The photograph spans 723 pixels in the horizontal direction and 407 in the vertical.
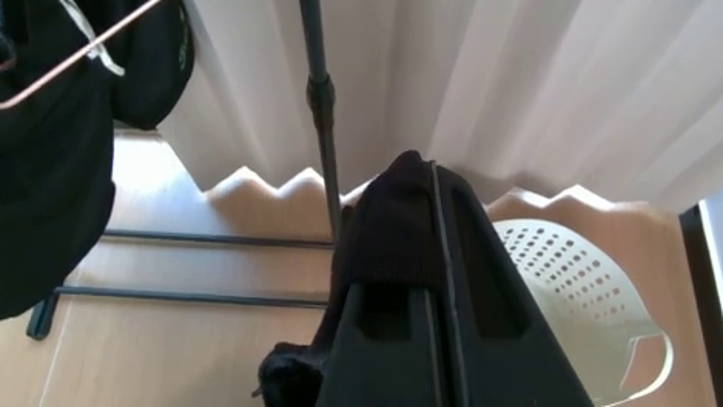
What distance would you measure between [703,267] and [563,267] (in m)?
0.457

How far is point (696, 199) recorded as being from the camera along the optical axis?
128.8cm

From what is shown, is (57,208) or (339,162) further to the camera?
(339,162)

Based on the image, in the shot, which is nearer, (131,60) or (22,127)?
(22,127)

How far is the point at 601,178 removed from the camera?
4.100 feet

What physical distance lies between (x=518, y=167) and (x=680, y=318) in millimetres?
617

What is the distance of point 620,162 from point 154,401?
4.075ft

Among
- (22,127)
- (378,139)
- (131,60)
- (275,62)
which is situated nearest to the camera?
(22,127)

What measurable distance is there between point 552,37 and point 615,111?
28.7 cm

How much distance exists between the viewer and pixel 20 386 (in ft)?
3.857

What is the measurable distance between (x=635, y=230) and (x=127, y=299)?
1.387 metres

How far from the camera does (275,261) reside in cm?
131.4

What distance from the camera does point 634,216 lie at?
1383 mm

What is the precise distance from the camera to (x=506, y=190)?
4.254 ft

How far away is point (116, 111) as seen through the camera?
0.726m

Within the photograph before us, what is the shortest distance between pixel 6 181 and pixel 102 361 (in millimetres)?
805

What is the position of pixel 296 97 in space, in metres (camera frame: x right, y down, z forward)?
(-0.142, -0.234, 1.103)

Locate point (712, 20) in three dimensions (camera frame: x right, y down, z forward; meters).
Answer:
(0.529, -0.275, 0.709)

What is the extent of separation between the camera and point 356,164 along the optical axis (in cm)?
127.2

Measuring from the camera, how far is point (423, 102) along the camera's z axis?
1.002 meters

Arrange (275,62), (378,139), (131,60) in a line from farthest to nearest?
1. (378,139)
2. (275,62)
3. (131,60)

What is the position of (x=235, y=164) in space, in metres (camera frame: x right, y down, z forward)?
(-0.337, -0.106, 1.346)
